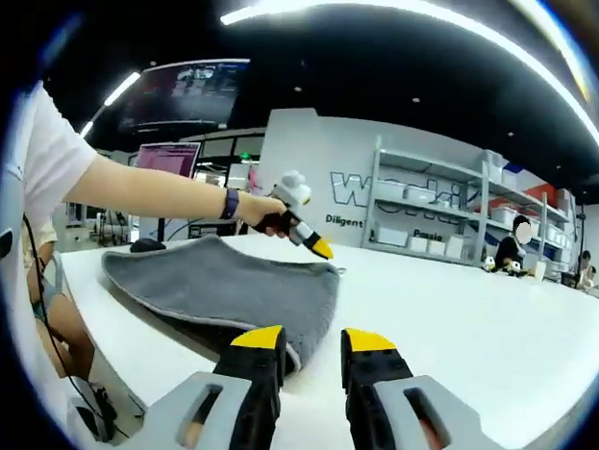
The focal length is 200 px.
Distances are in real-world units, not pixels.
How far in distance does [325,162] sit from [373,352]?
286.7 cm

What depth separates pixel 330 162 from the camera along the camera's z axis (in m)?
2.755

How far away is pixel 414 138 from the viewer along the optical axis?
99.65 inches

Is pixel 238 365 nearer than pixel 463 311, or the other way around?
pixel 238 365

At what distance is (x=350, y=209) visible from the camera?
8.904ft

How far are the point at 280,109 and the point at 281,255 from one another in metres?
2.907

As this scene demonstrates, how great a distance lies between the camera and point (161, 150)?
0.659 metres

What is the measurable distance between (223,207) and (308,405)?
345 mm

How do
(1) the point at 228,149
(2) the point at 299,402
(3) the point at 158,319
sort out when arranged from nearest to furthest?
(2) the point at 299,402
(3) the point at 158,319
(1) the point at 228,149

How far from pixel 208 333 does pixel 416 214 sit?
2.825 m

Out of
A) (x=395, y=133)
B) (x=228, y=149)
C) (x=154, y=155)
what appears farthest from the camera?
(x=228, y=149)

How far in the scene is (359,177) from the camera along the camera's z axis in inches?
105.98

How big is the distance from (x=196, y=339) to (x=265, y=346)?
0.442 ft

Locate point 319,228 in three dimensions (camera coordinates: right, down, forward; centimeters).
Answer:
(27.7, 4.6, 278.5)

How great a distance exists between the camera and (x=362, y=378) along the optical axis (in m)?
0.059

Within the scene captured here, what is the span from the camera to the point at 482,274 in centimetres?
72.4

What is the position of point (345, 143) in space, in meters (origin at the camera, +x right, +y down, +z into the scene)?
(0.649, -1.175, 2.719)

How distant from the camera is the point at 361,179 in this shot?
2.684 meters

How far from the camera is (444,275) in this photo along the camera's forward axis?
646 millimetres

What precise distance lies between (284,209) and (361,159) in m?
2.596

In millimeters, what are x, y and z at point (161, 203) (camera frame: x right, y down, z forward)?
(-237, -40, 290)

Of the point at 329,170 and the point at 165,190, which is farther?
the point at 329,170

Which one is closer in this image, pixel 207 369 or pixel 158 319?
pixel 207 369
